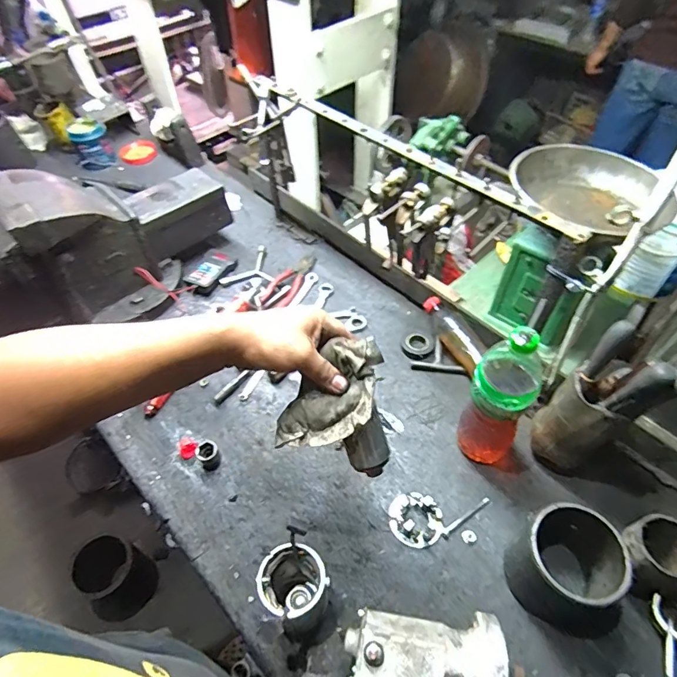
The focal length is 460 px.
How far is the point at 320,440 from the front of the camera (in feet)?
1.567

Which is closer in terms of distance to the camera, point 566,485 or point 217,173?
point 566,485

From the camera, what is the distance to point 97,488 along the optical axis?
153.5cm

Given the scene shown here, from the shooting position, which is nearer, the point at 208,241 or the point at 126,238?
the point at 126,238

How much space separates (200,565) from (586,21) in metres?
2.721

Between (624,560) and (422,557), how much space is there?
24.0 cm

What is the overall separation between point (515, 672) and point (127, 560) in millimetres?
1028

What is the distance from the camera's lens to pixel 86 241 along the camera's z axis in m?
0.763

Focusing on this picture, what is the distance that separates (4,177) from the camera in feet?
2.418

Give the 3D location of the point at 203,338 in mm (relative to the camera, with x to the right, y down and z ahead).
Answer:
(-129, 0, 434)

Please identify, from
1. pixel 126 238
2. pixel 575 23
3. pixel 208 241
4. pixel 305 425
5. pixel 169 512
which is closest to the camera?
pixel 305 425

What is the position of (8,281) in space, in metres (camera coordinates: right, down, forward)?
(-0.537, -0.093, 0.741)

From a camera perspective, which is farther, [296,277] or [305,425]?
[296,277]

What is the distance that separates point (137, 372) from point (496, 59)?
106.30 inches

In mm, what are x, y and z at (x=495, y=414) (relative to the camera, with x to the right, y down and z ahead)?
(203, 98, 590)

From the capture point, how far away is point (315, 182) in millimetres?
1220

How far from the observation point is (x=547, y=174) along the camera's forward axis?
2.662 ft

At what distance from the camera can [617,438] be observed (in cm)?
70.6

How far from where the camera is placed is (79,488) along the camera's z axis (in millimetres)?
1536

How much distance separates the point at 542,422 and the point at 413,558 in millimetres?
269

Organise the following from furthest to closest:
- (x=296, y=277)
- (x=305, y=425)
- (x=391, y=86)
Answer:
(x=391, y=86) > (x=296, y=277) > (x=305, y=425)

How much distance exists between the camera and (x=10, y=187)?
739mm

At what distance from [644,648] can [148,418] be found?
0.769 metres
